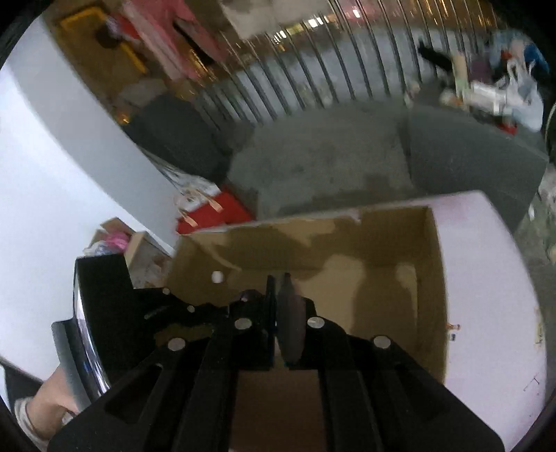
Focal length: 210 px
> What is the depth value of the spot at pixel 95,196 in meters? Just the number.
0.71
> If I'm looking through this camera, how far away is the open brown cardboard box seen at 430,278 in meters? Just the number.
0.16
> In terms of depth, which comes first from the camera: the spot at pixel 296,269 or the spot at pixel 318,119?
spot at pixel 296,269
> Of the spot at pixel 422,109 and the spot at pixel 339,56, which sits deeper in the scene?
spot at pixel 339,56
> what depth is the spot at pixel 131,89 at
Give it in meters. Just the number.
1.12
